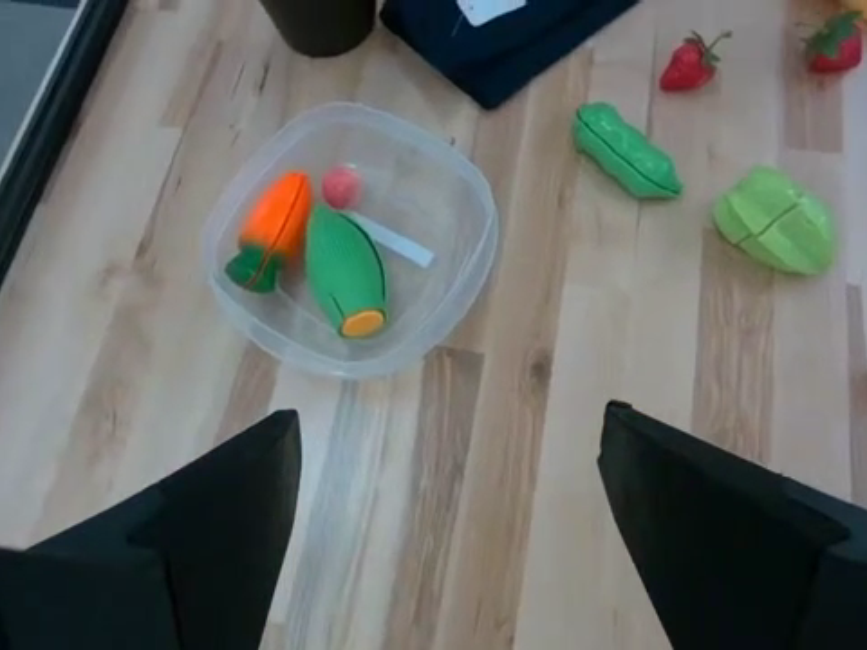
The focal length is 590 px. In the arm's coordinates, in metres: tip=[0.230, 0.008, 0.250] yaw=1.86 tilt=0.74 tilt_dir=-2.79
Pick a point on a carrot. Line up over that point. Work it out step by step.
Carrot: at (271, 235)
Where the gripper would land: (437, 526)
Error right in the picture ≈ -0.102 m
Error up in the picture ≈ 0.177 m
Picture right, in the arm's axes = (cos(yaw), sin(yaw)) = (cos(1.86), sin(1.86)) = (-0.285, 0.958)
Picture up, in the arm's axes = (-sin(yaw), cos(yaw)) = (-0.958, -0.285)
Move = error right * picture right + error up * picture up = -0.102 * (-0.285, 0.958) + 0.177 * (-0.958, -0.285) = (-0.140, -0.148) m
Goal = tip + move = (0.230, 0.008) + (-0.140, -0.148) = (0.090, -0.140) m
Distance to move = sqrt((-0.140)^2 + (-0.148)^2) = 0.204 m
Lined up before the move (within 0.02 m)? 0.204 >= 0.02, so no
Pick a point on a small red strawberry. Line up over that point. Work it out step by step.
Small red strawberry: at (689, 71)
Where the gripper would land: (437, 526)
Error right in the picture ≈ 0.190 m
Error up in the picture ≈ 0.306 m
Picture right, in the arm's axes = (cos(yaw), sin(yaw)) = (cos(1.86), sin(1.86)) = (-0.285, 0.958)
Picture up, in the arm's axes = (-sin(yaw), cos(yaw)) = (-0.958, -0.285)
Move = error right * picture right + error up * picture up = 0.190 * (-0.285, 0.958) + 0.306 * (-0.958, -0.285) = (-0.347, 0.095) m
Goal = tip + move = (0.230, 0.008) + (-0.347, 0.095) = (-0.117, 0.103) m
Distance to move = sqrt((-0.347)^2 + 0.095^2) = 0.360 m
Lined up before the move (within 0.02 m)? 0.360 >= 0.02, so no
